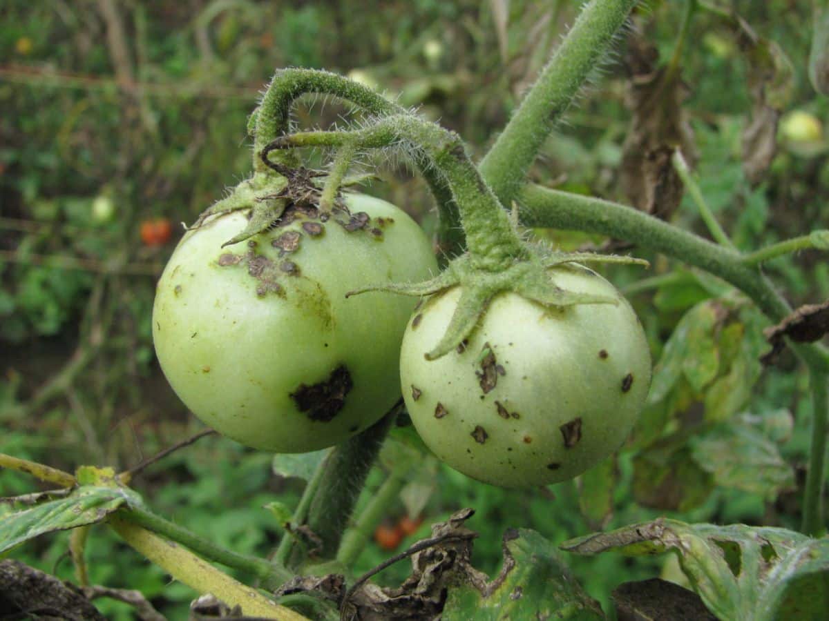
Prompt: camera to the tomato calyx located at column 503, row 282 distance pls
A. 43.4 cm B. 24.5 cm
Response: B. 24.5 cm

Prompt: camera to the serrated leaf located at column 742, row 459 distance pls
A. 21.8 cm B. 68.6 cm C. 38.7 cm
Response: C. 38.7 cm

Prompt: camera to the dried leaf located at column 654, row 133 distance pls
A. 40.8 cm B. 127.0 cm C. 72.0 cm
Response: A. 40.8 cm

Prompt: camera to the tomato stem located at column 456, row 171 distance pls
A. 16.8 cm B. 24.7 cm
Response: B. 24.7 cm

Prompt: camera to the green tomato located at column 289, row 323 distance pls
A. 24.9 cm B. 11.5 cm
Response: A. 24.9 cm

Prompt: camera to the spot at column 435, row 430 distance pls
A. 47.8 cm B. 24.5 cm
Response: B. 24.5 cm

